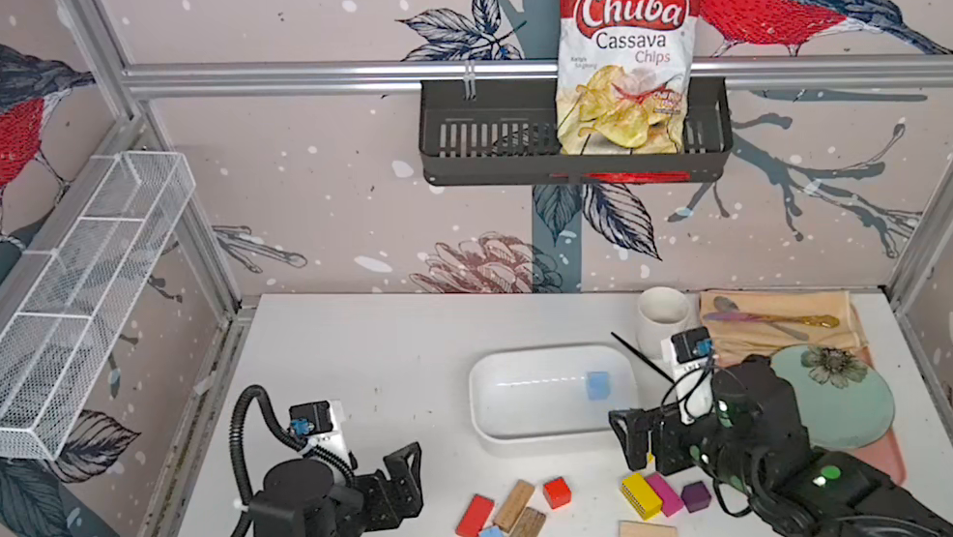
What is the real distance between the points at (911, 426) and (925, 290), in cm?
29.7
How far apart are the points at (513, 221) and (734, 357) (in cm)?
42.1
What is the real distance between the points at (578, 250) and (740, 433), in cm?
65.8
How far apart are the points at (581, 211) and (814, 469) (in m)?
0.66
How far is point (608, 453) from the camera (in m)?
1.02
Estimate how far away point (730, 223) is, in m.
1.17
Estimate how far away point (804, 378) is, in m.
1.10
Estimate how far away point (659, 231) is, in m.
1.18
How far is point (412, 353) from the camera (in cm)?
114.4
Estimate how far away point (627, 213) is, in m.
1.16
